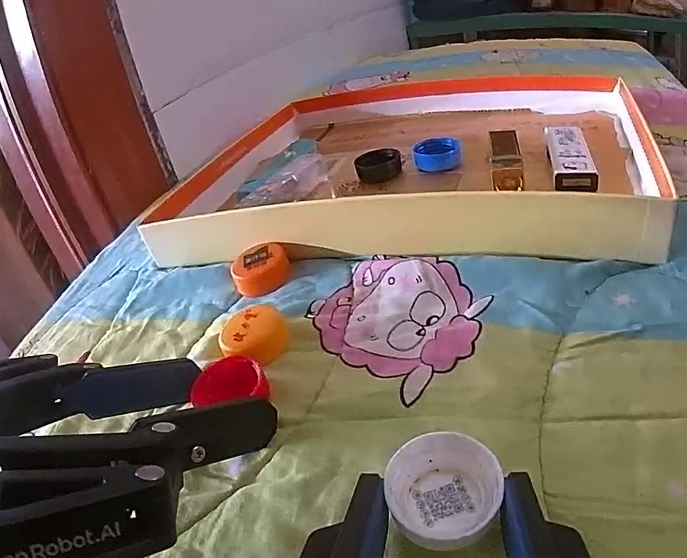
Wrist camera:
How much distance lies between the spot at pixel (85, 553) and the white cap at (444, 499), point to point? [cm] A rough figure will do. 9
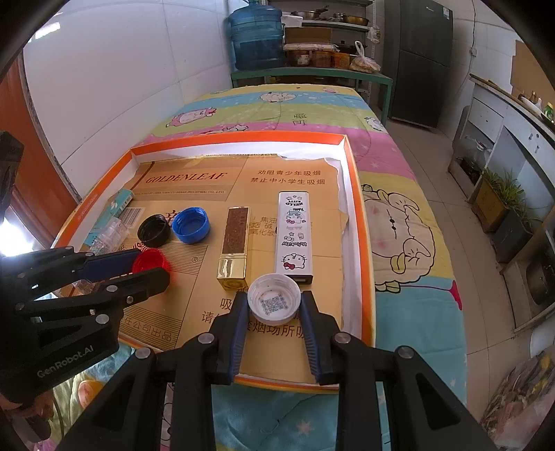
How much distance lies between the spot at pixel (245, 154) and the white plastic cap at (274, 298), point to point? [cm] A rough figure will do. 19
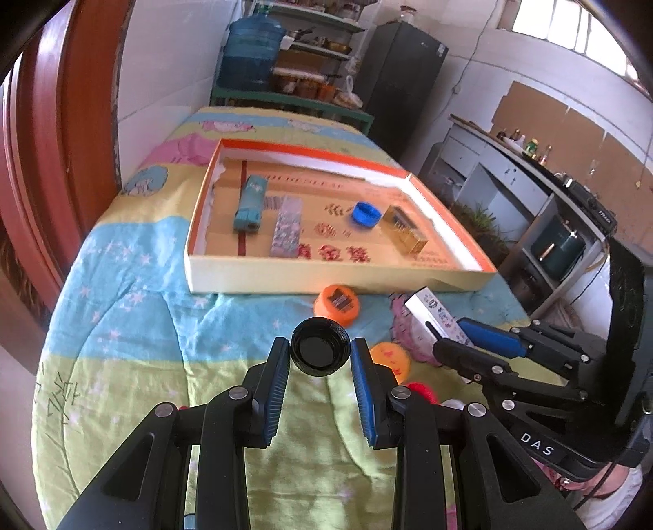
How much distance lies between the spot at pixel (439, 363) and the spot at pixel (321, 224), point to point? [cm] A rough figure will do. 17
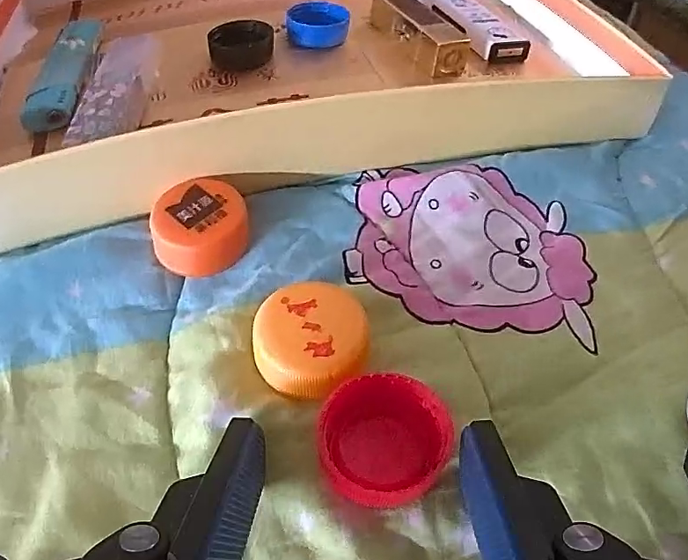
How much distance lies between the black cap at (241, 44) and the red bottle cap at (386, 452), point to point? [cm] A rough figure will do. 20
